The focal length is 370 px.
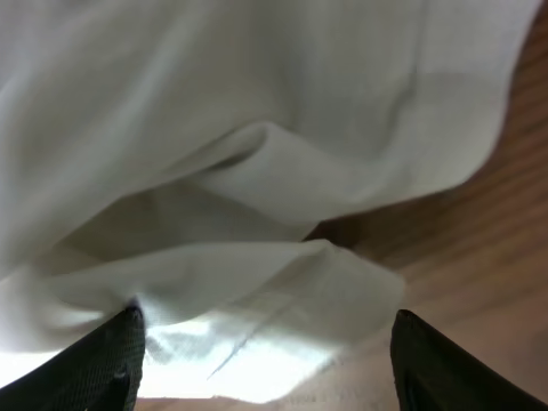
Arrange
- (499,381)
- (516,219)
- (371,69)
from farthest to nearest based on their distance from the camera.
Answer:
(516,219)
(371,69)
(499,381)

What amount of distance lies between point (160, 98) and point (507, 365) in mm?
144

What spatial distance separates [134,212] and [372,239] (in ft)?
0.223

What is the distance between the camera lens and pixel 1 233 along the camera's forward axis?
0.078 m

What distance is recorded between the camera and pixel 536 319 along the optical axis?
0.126 m

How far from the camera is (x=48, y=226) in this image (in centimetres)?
7.8

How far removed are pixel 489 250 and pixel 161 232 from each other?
99 millimetres

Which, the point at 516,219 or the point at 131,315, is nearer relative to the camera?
the point at 131,315

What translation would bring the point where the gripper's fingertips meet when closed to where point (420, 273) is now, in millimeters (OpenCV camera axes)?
(48, -13, 22)

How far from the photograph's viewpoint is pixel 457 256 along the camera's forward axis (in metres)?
0.116

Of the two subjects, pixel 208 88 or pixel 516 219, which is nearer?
pixel 208 88

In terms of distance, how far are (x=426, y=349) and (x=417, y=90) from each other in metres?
0.057

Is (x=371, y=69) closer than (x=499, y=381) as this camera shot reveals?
No

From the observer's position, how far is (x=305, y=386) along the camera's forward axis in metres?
0.128

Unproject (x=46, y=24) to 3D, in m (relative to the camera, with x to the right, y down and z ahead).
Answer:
(-0.047, -0.038, 0.075)

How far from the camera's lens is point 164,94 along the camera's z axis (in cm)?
7.6

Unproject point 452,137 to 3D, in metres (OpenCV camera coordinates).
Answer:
(0.042, -0.016, 0.088)

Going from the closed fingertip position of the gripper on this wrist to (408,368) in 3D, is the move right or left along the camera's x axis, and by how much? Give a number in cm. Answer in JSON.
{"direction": "right", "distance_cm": 3.3}

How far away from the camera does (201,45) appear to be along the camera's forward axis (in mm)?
76

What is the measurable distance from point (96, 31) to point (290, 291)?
0.073 metres

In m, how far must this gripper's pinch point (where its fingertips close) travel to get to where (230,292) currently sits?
0.016

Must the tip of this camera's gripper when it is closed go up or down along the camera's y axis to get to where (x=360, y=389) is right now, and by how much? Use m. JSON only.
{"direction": "down", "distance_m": 0.031}

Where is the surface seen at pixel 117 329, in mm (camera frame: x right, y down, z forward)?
(-34, 27, 80)

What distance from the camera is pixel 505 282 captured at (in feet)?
0.396

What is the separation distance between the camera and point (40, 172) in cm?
7.7

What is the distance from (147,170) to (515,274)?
0.116 meters

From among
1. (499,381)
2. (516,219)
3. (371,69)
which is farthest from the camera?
(516,219)
